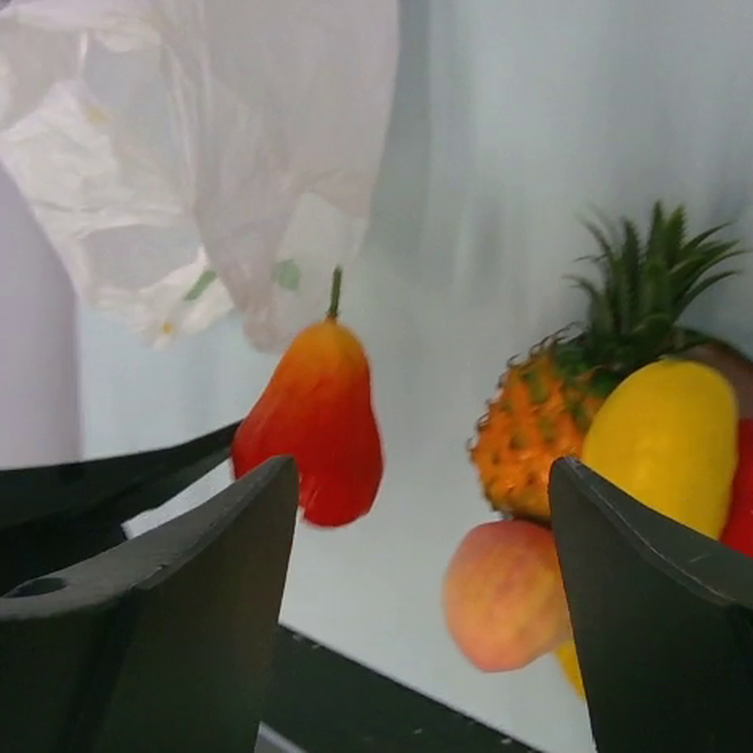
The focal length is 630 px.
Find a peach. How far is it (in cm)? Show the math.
Location: (506, 607)
Edge pixels: (488, 523), (517, 668)
Size in the image = sqrt((517 - 488)^2 + (668 - 523)^2) = 148 px
True size ≈ 7.0 cm
Distance = focal length * true size / size in the image = 630 * 7.0 / 148 = 29.8 cm
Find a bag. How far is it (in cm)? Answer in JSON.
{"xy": [187, 144], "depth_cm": 30.4}
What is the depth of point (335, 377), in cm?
23.3
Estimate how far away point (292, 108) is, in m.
0.346
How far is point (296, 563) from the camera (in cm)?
61.1
